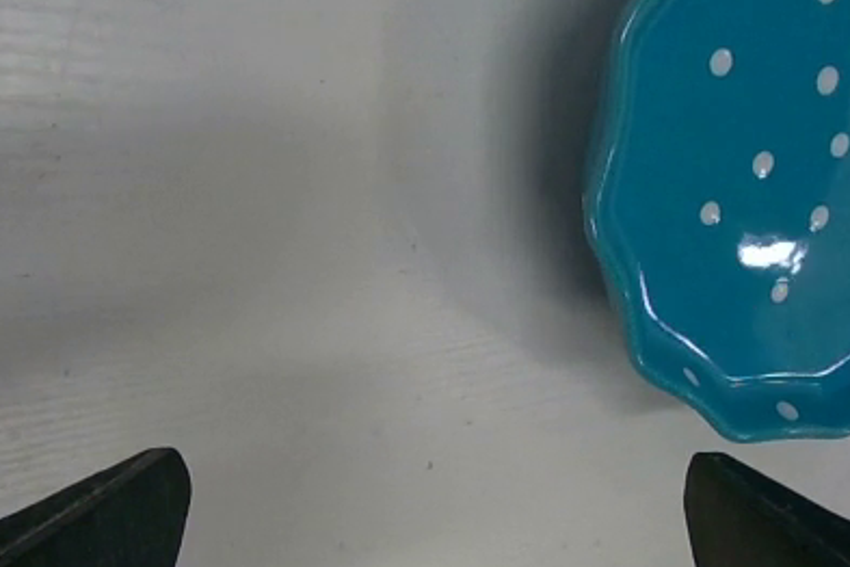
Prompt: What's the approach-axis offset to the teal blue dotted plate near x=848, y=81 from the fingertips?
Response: around 0.166 meters

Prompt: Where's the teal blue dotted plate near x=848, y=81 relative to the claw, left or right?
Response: right

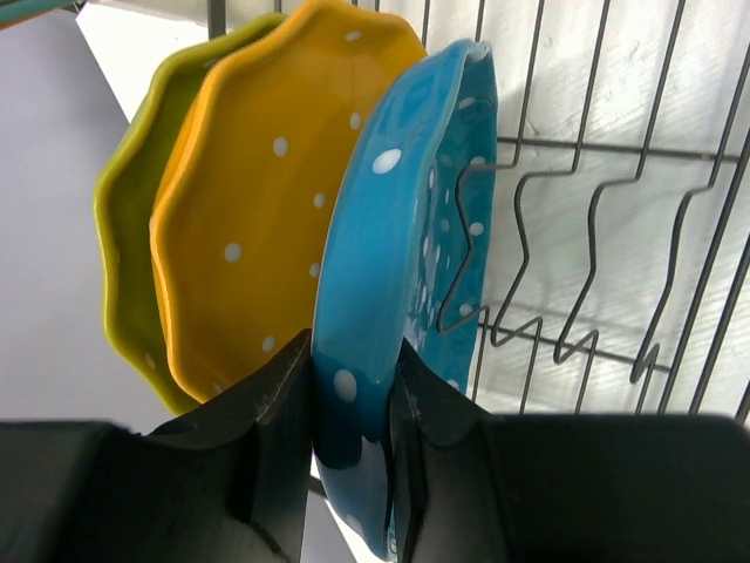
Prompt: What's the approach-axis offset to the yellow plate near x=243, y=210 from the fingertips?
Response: around 0.045 meters

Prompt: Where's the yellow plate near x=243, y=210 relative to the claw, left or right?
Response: left

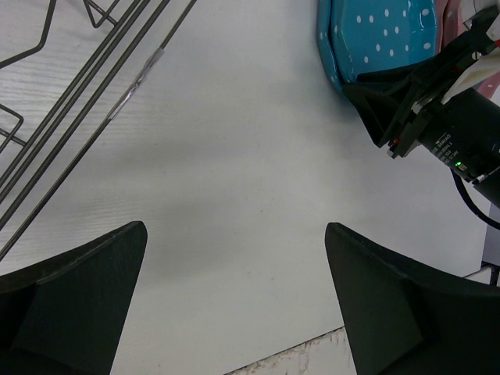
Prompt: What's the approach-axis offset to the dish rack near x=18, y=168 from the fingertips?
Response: around 0.074 meters

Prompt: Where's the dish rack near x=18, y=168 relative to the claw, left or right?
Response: left

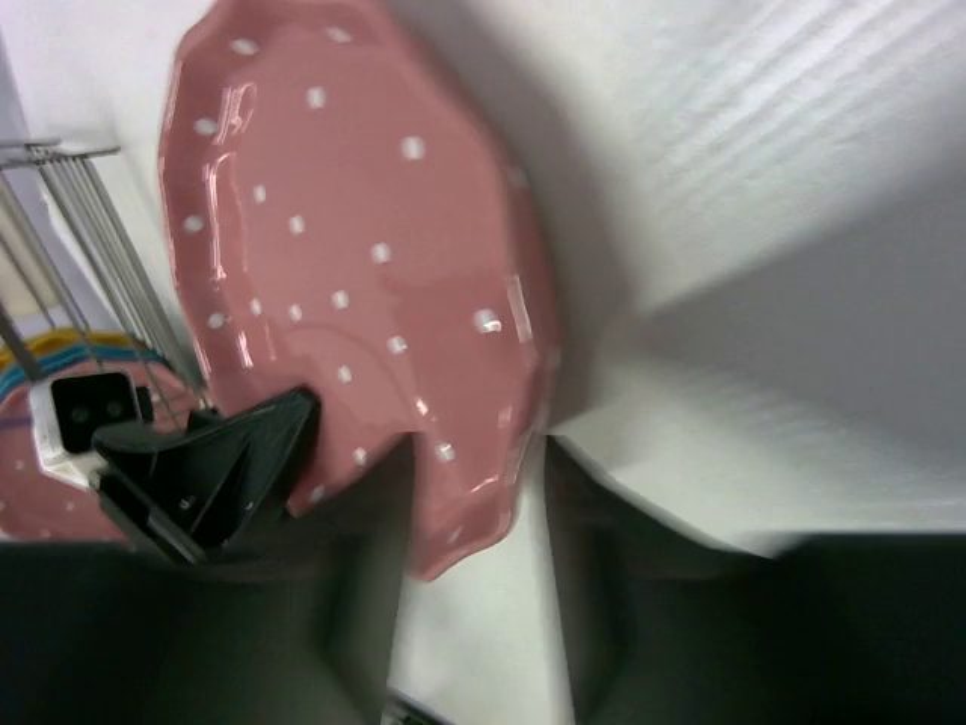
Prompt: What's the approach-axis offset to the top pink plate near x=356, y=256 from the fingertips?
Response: around 0.078 meters

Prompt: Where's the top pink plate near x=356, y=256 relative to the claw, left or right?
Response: left

